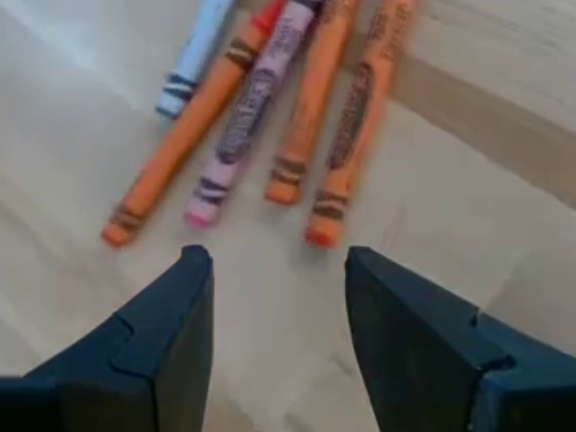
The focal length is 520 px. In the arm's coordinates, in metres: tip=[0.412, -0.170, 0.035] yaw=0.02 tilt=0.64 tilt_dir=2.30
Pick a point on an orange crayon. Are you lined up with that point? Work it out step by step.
Orange crayon: at (229, 71)
Where the gripper would land if lowered straight down: (336, 260)
Offset right in the image ≈ -0.028 m
Offset up in the image ≈ 0.055 m
Image right, in the arm's axes = (cos(yaw), sin(yaw)) = (cos(0.02), sin(0.02)) = (1.000, 0.020)
Image up, in the arm's axes = (-sin(yaw), cos(yaw)) = (-0.020, 1.000)
Move = offset right · image right + offset up · image up = -0.028 · (1.000, 0.020) + 0.055 · (-0.020, 1.000) = (-0.029, 0.054) m
Goal = tip + move = (0.412, -0.170) + (-0.029, 0.054) = (0.383, -0.116) m
Length of the move = √((-0.029)² + 0.054²) = 0.061 m
Lined up (within 0.02 m)? 0.061 ≥ 0.02, so no
